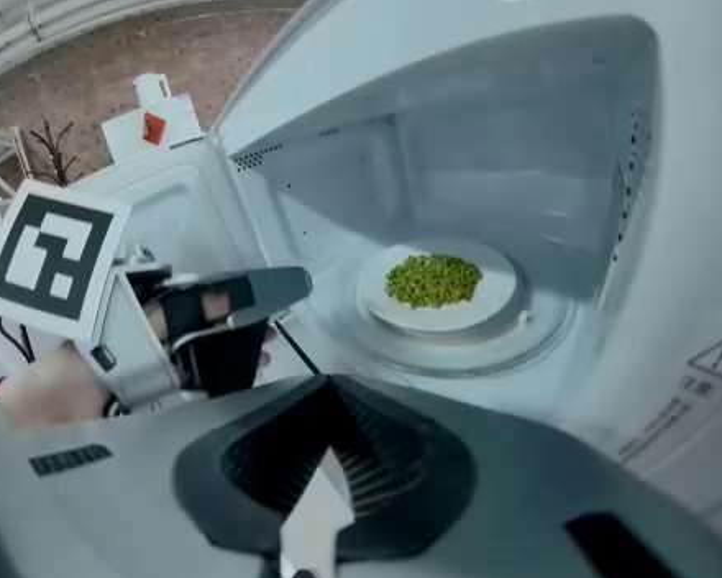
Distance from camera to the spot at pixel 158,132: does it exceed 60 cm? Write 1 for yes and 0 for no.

1

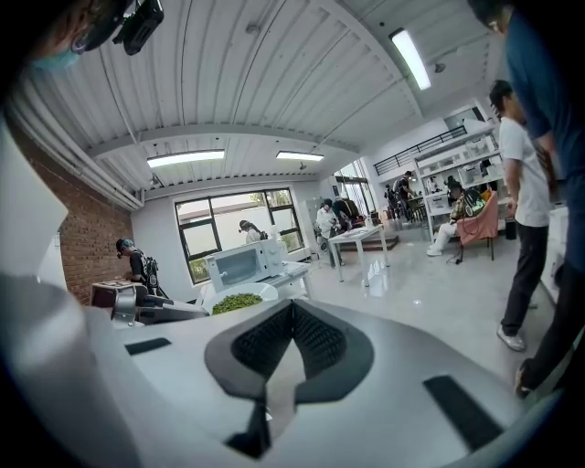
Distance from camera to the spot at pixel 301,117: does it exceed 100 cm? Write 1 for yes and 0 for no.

1

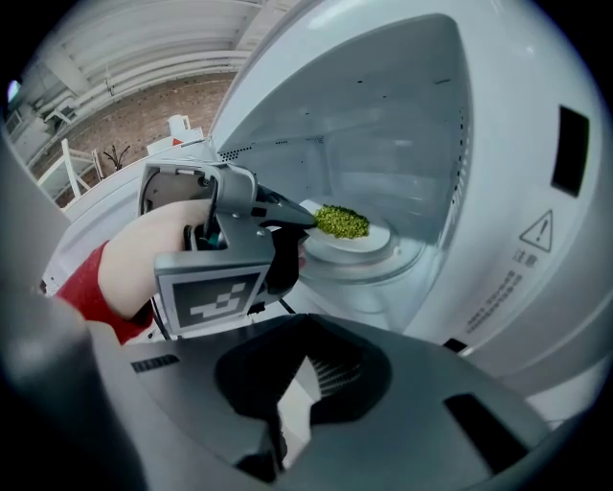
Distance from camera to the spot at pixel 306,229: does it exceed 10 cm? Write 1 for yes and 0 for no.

1

